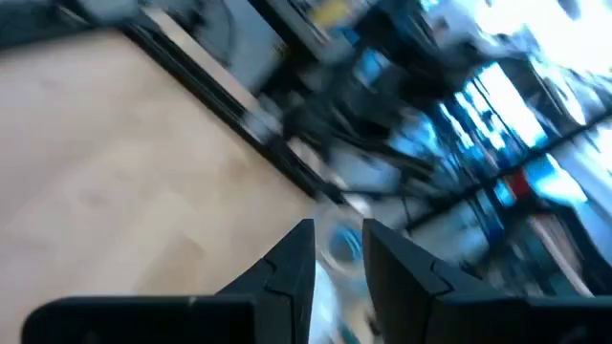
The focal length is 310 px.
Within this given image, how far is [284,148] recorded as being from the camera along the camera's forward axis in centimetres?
71.1

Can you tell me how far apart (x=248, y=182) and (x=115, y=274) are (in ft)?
0.94

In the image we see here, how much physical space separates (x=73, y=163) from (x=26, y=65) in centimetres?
15.7

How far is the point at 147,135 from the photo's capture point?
48.2cm

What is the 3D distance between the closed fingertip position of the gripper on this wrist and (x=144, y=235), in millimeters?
359

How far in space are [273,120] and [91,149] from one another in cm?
39.3

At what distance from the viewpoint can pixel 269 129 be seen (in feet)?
2.33

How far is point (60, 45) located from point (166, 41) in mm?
211

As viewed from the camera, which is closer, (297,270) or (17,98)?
(297,270)

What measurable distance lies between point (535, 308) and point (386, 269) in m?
0.05

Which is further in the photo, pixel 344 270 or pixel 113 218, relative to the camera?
pixel 344 270

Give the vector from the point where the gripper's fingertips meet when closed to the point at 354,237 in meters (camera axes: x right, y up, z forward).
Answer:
(0.081, -0.105, 0.504)

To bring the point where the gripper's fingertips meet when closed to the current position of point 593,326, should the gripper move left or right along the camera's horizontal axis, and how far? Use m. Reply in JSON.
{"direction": "right", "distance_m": 0.023}

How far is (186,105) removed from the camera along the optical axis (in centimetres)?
59.1

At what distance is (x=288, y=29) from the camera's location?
963 mm

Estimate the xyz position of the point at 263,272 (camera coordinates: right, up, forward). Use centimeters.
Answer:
(-1.0, -2.1, 6.7)

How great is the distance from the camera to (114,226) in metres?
0.37

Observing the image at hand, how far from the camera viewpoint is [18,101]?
371mm

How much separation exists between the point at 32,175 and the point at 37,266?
10.5 centimetres

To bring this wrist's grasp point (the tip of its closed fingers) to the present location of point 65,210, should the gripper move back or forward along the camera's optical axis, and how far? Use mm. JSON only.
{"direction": "forward", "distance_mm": 231}

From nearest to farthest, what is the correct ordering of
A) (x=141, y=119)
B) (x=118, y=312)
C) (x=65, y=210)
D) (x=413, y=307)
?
(x=118, y=312)
(x=413, y=307)
(x=65, y=210)
(x=141, y=119)

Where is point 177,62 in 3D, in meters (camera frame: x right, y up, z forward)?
(-0.265, 0.227, 0.623)

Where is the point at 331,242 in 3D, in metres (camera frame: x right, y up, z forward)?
(0.045, -0.131, 0.605)

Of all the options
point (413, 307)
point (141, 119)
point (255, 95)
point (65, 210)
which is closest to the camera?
point (413, 307)

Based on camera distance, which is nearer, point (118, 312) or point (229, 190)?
point (118, 312)

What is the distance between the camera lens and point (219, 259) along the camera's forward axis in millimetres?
447

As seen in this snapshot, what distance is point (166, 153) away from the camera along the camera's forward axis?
0.49 m
